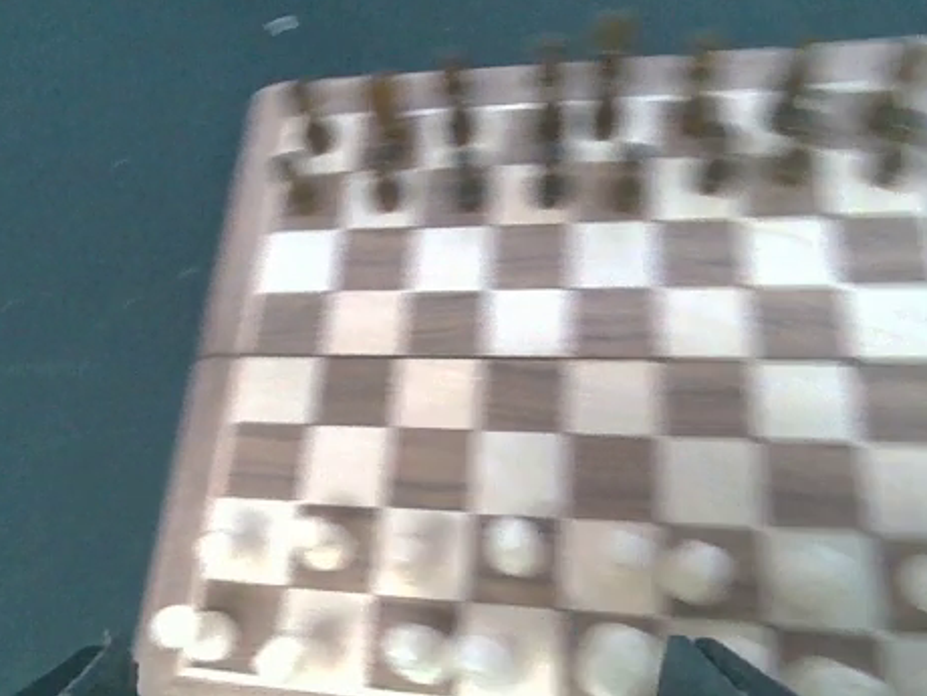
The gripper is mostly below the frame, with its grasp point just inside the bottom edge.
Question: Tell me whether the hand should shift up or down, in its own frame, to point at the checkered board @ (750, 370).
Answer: down

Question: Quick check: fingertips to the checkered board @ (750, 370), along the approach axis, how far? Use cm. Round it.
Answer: around 18 cm

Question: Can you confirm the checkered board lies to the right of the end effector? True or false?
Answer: true

